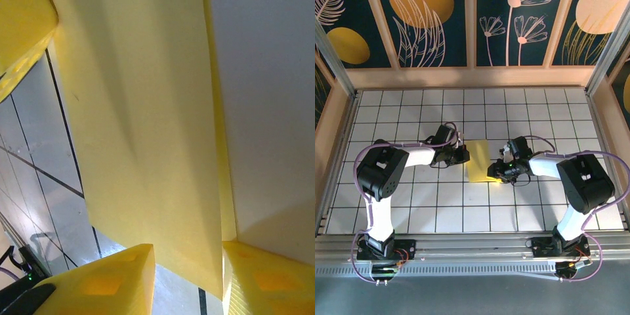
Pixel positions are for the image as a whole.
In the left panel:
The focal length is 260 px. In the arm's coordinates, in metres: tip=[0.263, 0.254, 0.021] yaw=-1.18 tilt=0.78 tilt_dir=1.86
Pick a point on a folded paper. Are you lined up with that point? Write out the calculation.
Folded paper: at (148, 145)
Going straight down, the gripper lands at: (202, 243)
Error right in the image ≈ -0.028 m
Error up in the image ≈ 0.033 m
Image right, in the arm's axes = (cos(yaw), sin(yaw)) = (cos(-1.18), sin(-1.18)) = (0.381, -0.925)
Image up, in the arm's axes = (-sin(yaw), cos(yaw)) = (0.925, 0.381)
Move = error right × image right + error up × image up = -0.028 × (0.381, -0.925) + 0.033 × (0.925, 0.381) = (0.020, 0.038) m
New position = tip + move = (0.263, 0.254) + (0.020, 0.038) = (0.283, 0.292) m
Length of the move = √(0.020² + 0.038²) = 0.043 m
Lined up (within 0.02 m)? 0.043 ≥ 0.02, so no
